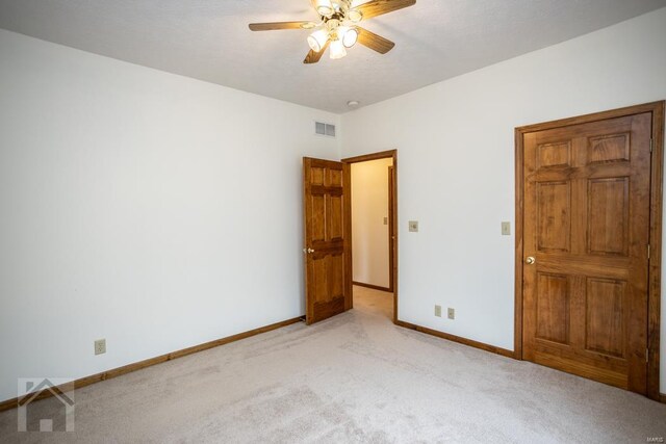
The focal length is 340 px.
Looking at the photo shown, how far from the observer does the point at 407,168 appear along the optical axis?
3.83 metres

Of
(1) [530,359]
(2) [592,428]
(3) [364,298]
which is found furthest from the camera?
(3) [364,298]

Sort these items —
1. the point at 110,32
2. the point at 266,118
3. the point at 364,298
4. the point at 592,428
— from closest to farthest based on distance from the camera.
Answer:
1. the point at 592,428
2. the point at 110,32
3. the point at 266,118
4. the point at 364,298

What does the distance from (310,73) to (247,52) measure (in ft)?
2.10

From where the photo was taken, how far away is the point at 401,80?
3.42 meters

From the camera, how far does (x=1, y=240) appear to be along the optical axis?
2393 mm

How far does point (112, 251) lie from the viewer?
286 cm

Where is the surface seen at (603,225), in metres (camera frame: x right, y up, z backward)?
(2.06, -0.02, -2.57)

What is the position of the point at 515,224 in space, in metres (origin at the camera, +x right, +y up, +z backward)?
(1.62, -0.02, -3.00)

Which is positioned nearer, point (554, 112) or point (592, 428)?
point (592, 428)

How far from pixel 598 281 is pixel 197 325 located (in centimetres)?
354

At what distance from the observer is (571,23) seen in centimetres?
242

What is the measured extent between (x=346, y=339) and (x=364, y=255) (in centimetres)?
254

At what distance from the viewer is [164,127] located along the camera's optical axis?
10.3 feet

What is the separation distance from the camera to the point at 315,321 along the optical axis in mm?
4141

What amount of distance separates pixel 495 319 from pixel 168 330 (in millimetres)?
3081

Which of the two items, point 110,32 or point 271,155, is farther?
point 271,155

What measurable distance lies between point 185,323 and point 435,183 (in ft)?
9.51

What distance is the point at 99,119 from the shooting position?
2.79 meters

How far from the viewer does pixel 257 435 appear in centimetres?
207

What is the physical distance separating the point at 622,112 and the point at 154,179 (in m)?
3.80

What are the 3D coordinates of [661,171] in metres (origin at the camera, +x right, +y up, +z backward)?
(2.24, 0.35, -2.30)

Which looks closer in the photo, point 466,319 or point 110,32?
point 110,32
